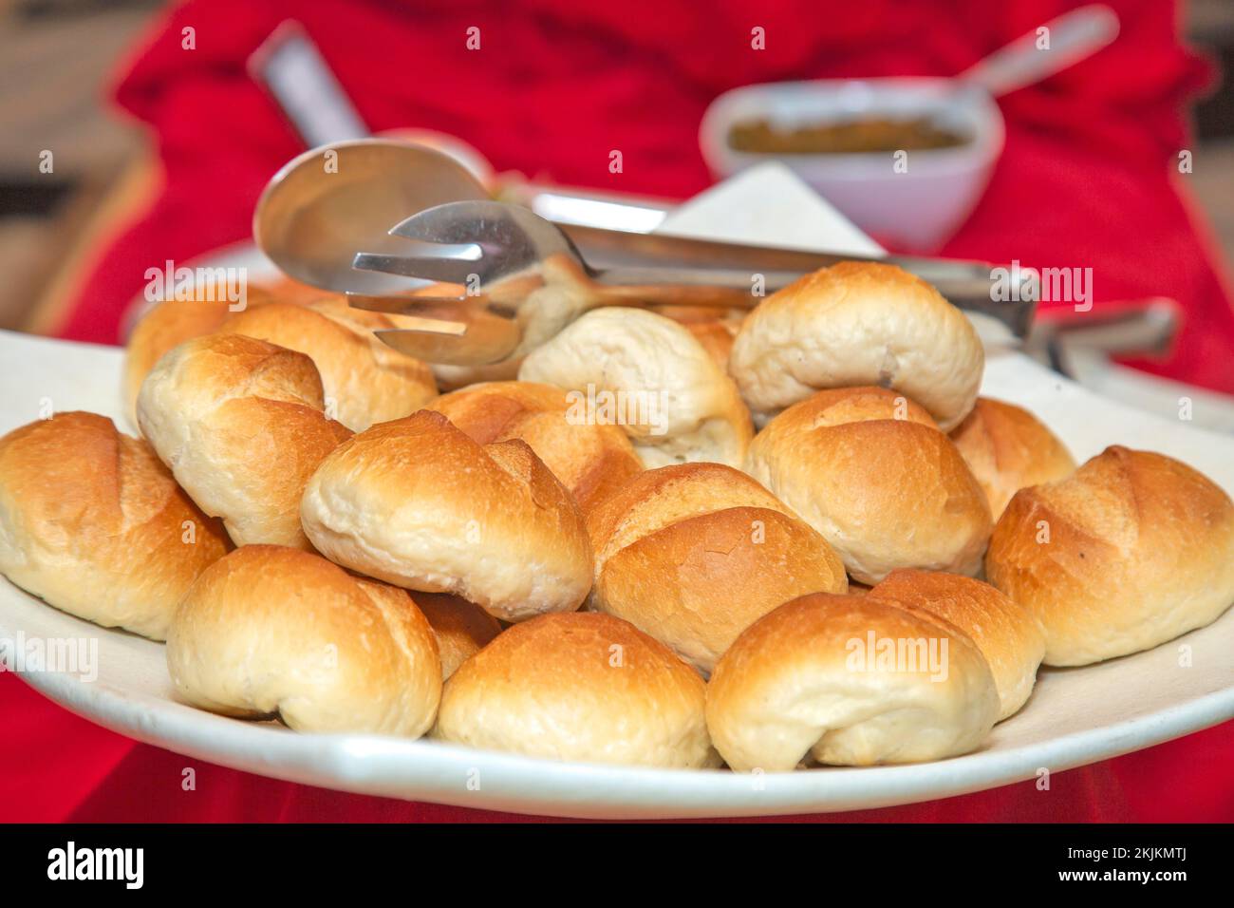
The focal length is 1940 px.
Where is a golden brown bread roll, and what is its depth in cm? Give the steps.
Location: (451, 517)
Opposite edges: (315, 475), (588, 561)
Apparent size = √((588 - 315)² + (561 - 475)²) = 286 px
Actual size ≈ 7.0 cm
Depth = focal length × actual size / apparent size = 1940 × 7.0 / 286 = 47.5 cm
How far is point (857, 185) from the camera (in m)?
0.76
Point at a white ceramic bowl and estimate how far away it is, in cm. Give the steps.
Location: (874, 175)
Opposite edges: (703, 115), (990, 172)
Apparent size = √((990 - 703)² + (172 - 115)²) = 293 px
Actual size ≈ 11.8 cm
Depth = focal length × actual size / apparent size = 1940 × 11.8 / 293 = 78.1 cm
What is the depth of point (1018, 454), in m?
0.55
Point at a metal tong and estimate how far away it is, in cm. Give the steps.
Location: (560, 286)
Opposite edges: (348, 295), (1019, 275)
Apparent size = √((1019 - 348)² + (295 - 275)²) = 671 px
Actual size ≈ 19.1 cm
Depth = focal length × actual size / apparent size = 1940 × 19.1 / 671 = 55.2 cm
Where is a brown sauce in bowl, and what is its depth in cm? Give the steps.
Location: (844, 138)
Opposite edges: (728, 138), (967, 138)
Apparent size = 967 - 728 = 239 px
Actual size ≈ 10.0 cm
Depth = focal length × actual size / apparent size = 1940 × 10.0 / 239 = 81.2 cm
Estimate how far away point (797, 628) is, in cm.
46.0
